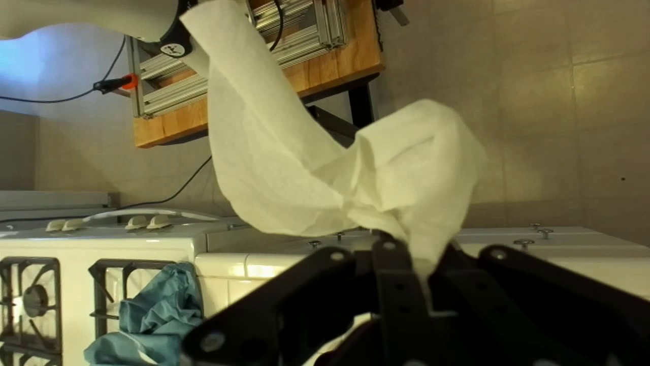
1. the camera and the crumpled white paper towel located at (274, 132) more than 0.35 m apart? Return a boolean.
false
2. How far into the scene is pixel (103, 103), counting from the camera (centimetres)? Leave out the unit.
246.5
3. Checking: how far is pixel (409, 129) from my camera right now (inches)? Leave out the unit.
6.0
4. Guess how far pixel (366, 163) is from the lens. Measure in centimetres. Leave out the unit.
15.6
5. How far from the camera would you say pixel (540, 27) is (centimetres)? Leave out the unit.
131.4
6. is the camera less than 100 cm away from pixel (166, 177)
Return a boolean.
false
